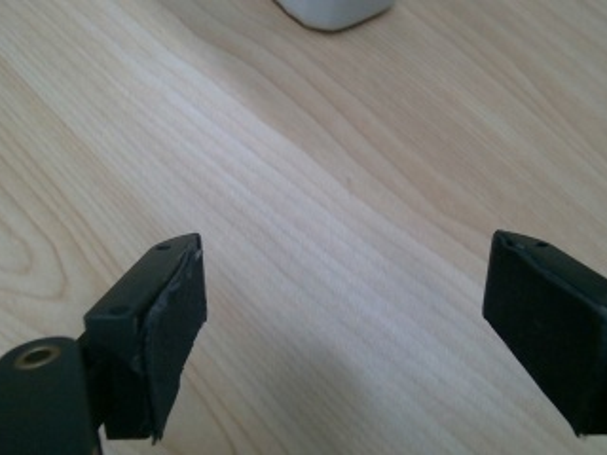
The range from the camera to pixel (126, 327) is 6.4 centimeters.
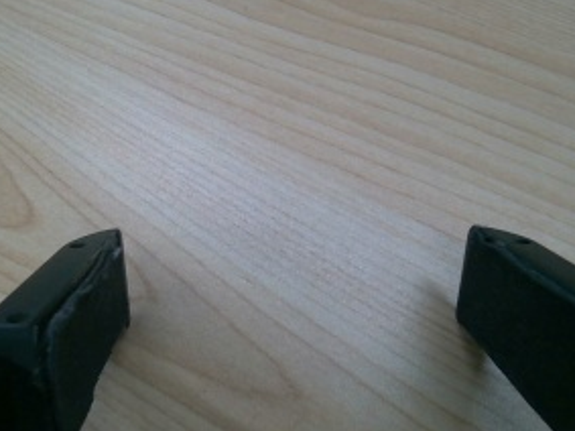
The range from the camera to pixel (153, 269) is 10.7 centimeters.
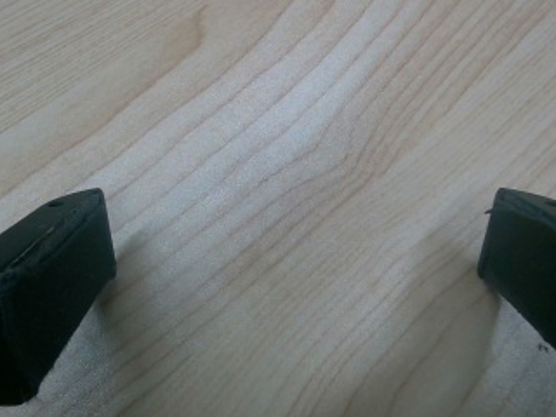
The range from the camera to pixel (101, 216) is 7.9 centimeters.
